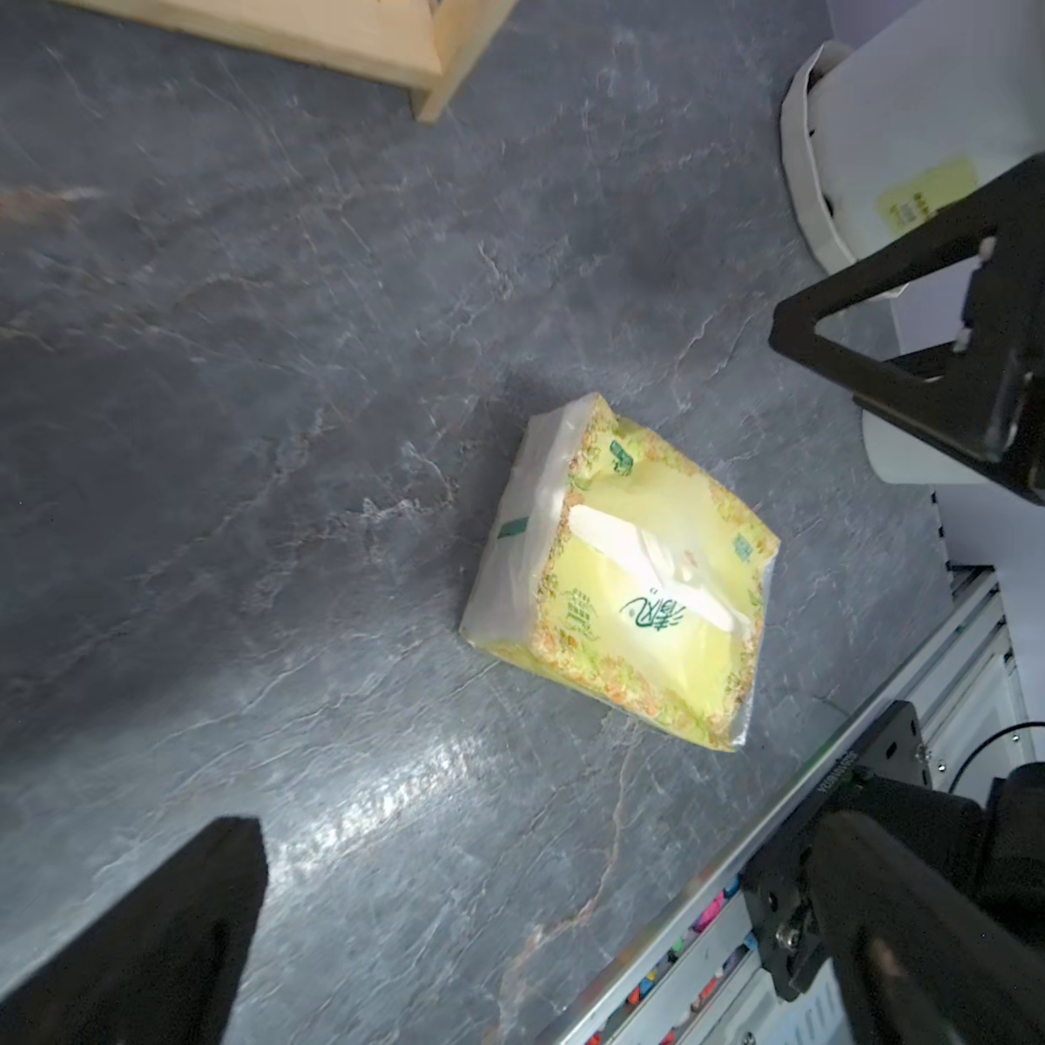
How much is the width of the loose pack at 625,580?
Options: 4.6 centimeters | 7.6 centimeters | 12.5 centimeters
12.5 centimeters
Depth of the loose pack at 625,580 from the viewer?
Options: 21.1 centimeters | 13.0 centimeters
21.1 centimeters
